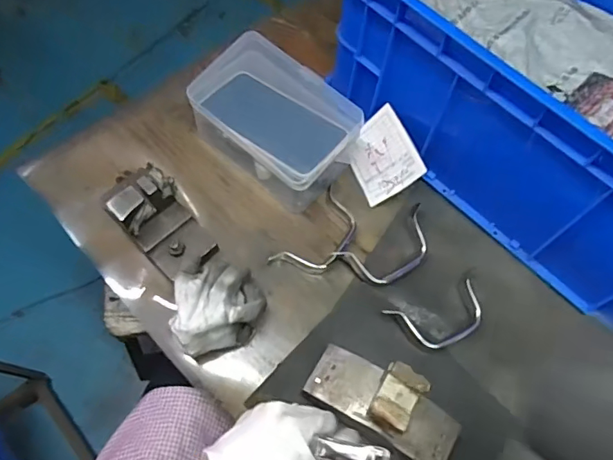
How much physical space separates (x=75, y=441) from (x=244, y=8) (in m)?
1.646

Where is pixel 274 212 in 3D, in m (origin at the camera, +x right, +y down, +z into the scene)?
(-0.037, -0.020, 0.586)

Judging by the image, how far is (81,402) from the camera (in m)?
1.232

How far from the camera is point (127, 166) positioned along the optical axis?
60.6 cm

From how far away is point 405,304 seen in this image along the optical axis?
1.792ft

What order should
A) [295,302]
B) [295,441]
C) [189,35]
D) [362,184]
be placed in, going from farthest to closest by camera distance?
[189,35], [362,184], [295,302], [295,441]

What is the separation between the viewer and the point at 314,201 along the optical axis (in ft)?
1.963

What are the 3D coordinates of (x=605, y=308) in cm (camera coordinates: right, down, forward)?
(31.1, 8.1, 53.0)

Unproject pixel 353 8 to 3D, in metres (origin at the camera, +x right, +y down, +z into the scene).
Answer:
(0.048, -0.230, 0.531)

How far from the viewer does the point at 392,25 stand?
19.80 inches

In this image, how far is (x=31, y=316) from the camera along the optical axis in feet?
4.349

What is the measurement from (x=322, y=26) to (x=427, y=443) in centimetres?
56.1

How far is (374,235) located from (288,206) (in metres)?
0.105

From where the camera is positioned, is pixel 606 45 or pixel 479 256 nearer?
pixel 479 256

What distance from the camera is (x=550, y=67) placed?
26.31 inches

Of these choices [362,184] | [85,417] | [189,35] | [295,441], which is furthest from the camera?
[189,35]

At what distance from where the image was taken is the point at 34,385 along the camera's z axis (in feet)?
3.975

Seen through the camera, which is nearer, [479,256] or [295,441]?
[295,441]

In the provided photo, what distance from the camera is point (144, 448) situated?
0.567 metres

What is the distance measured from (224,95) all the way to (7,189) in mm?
1211

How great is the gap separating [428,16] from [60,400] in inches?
47.29

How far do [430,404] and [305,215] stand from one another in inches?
9.69

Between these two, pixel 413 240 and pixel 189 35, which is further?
pixel 189 35
